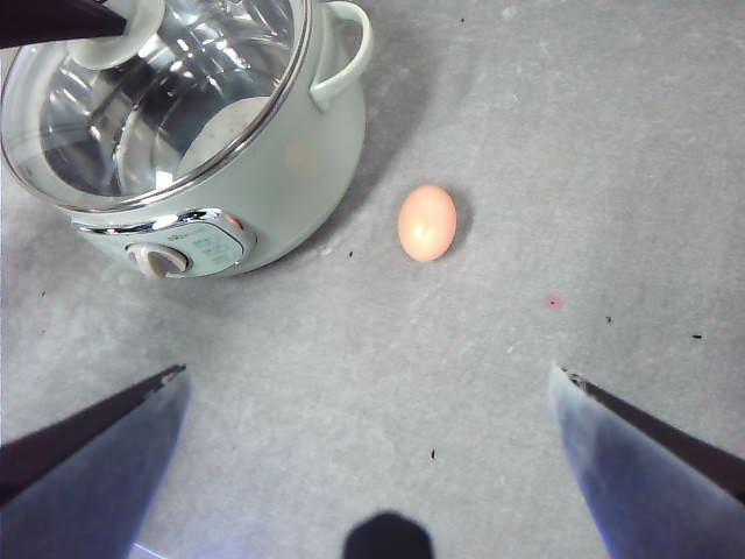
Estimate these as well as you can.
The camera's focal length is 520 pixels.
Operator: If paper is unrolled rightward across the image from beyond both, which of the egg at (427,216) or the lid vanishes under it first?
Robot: the lid
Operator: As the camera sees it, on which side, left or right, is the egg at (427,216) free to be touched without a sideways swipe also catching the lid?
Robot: right
